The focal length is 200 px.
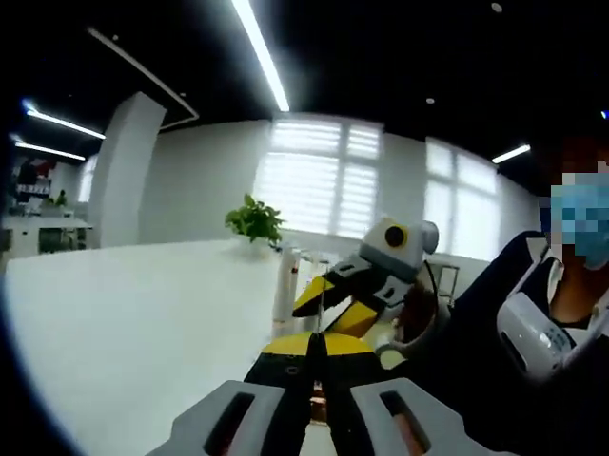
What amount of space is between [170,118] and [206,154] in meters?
1.23

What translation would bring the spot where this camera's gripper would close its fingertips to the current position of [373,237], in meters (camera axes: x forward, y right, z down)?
(0.101, 0.071, -0.053)

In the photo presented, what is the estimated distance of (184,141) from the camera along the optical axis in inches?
104.07

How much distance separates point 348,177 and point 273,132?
4.235 feet

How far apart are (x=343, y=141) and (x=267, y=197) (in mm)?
1316

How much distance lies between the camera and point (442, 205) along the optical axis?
244.6 centimetres

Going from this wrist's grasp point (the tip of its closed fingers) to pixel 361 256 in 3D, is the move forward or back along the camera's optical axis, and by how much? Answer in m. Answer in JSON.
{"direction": "forward", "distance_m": 0.114}

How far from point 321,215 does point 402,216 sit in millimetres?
1087

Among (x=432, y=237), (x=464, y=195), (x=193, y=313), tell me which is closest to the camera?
(x=432, y=237)

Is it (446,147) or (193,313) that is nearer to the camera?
(193,313)

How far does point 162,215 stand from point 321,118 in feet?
9.80

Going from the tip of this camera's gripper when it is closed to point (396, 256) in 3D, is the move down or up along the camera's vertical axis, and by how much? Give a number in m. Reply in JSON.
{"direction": "up", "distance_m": 0.032}

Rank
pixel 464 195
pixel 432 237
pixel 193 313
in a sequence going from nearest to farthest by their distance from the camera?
pixel 432 237, pixel 193 313, pixel 464 195

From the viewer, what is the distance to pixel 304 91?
7.285 feet

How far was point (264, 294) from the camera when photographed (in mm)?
592

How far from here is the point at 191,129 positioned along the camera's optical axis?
2.64m

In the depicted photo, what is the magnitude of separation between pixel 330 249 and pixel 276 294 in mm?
2258

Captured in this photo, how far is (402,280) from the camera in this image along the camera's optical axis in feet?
0.68

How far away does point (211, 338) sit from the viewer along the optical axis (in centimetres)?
29.5

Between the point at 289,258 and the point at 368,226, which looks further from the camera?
the point at 368,226

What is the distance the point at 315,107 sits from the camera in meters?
2.55

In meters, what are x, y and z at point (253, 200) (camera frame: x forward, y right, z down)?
(1.221, -0.380, -0.248)

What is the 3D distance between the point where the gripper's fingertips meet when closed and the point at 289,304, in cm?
27.4

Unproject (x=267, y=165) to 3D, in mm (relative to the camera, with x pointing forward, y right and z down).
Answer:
(2635, -640, -1039)

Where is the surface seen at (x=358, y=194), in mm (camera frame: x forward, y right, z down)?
(2584, 592, -608)

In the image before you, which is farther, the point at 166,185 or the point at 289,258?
the point at 166,185

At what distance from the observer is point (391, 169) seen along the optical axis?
8.211 feet
